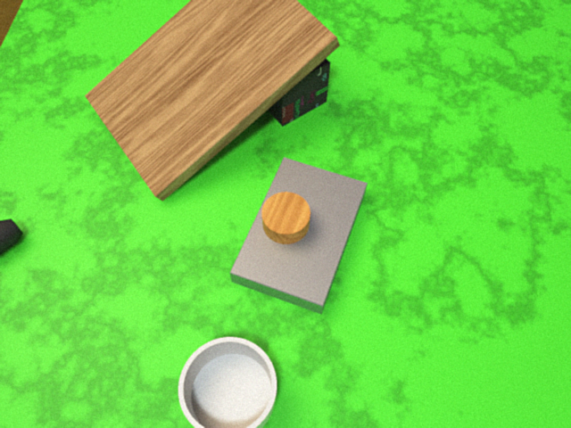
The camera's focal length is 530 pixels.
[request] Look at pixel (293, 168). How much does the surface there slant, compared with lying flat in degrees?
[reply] 0 degrees
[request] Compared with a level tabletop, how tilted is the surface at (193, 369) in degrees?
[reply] 88 degrees
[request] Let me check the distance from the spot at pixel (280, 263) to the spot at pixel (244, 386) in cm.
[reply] 7.8 cm
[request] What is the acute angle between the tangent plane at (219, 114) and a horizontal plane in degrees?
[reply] 21 degrees
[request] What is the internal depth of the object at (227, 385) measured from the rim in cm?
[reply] 2.3 cm
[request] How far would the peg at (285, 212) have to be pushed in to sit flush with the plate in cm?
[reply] 1.5 cm
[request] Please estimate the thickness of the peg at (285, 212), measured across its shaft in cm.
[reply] 3.1 cm
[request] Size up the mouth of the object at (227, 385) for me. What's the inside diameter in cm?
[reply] 4.8 cm
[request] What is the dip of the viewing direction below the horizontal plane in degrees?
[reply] 60 degrees
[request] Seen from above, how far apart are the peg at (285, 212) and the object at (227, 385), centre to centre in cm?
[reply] 11.3 cm
